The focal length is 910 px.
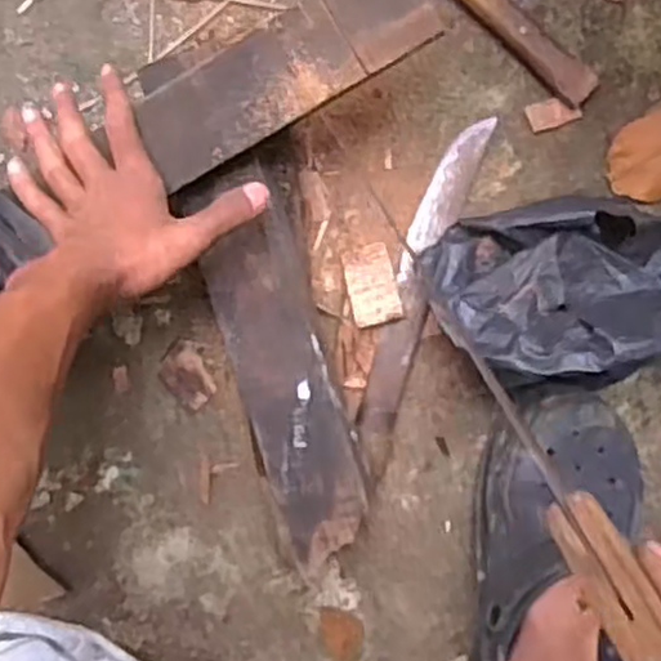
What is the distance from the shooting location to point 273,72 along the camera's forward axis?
0.541 meters

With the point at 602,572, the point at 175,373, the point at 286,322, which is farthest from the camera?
the point at 175,373

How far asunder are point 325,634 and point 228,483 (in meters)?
0.143

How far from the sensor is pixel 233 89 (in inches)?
21.47

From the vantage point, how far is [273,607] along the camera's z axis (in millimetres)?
737

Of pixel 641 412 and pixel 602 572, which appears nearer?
pixel 602 572

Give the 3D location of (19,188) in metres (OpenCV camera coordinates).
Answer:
(-0.196, -0.090, 0.564)

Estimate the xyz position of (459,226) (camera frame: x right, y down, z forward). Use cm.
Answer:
(9.2, -7.6, 65.0)

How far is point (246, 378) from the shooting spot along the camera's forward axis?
2.060 feet

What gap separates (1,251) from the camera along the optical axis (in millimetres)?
515

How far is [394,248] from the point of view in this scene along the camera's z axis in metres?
0.690

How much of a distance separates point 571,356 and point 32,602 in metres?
0.447

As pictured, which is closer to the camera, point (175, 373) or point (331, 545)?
point (331, 545)

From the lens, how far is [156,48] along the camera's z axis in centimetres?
66.0

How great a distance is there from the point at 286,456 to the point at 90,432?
17.5 cm

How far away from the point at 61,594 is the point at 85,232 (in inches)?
13.51

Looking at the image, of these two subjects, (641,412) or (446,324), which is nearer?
(446,324)

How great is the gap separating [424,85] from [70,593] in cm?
47.7

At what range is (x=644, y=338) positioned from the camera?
59.7cm

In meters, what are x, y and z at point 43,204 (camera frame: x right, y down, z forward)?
(-0.181, -0.080, 0.562)

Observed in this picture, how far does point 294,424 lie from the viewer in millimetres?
623

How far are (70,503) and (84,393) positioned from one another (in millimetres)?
86

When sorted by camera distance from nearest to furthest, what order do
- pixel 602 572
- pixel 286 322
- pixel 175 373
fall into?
1. pixel 602 572
2. pixel 286 322
3. pixel 175 373
